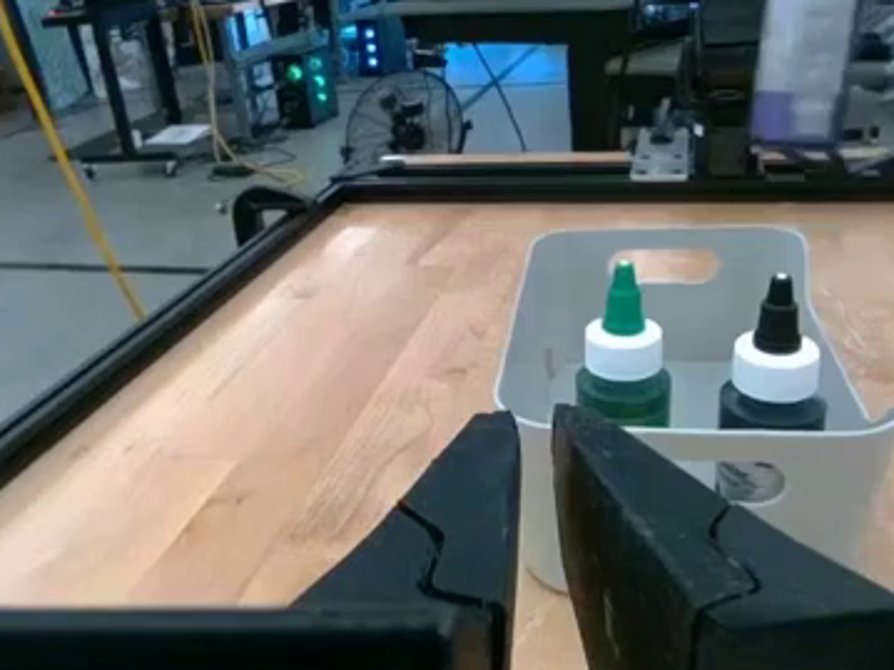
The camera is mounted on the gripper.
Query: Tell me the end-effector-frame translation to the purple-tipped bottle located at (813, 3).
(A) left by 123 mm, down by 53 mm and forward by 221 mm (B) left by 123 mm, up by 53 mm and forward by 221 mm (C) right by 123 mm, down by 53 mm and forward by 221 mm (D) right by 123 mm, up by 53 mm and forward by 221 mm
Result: D
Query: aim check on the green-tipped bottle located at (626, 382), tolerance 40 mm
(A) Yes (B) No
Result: B
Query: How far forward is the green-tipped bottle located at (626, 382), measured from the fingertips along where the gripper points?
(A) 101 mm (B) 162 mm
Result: B
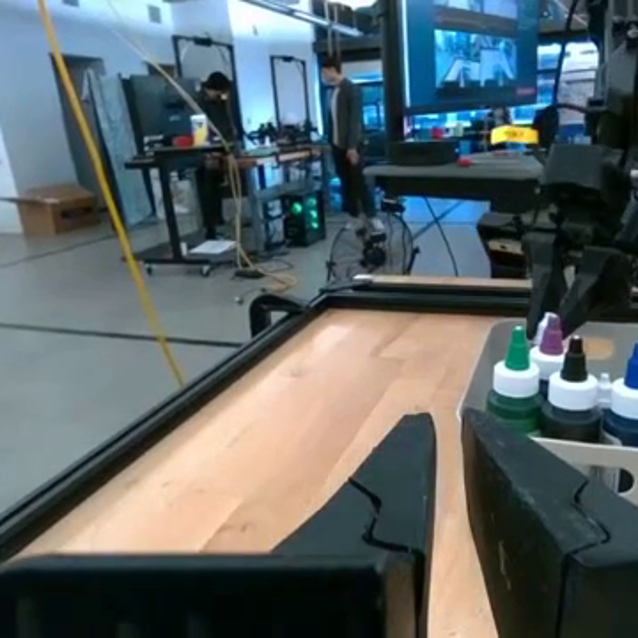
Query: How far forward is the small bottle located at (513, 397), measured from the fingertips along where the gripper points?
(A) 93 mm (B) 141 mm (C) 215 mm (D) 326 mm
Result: C
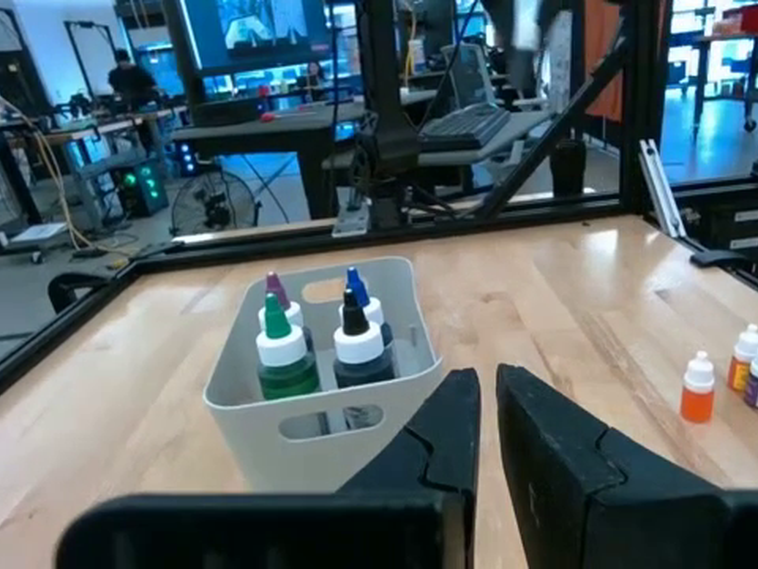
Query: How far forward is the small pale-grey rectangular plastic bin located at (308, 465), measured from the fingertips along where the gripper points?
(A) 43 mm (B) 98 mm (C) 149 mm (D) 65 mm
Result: C
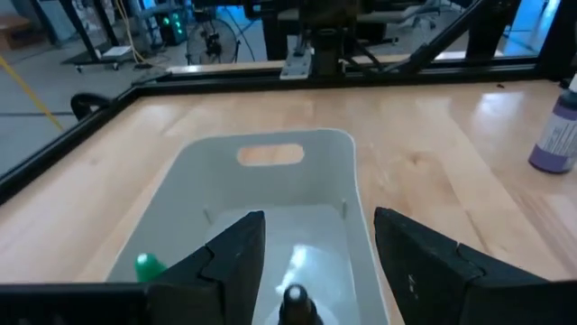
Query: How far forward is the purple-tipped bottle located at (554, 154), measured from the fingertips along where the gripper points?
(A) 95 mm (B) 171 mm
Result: B
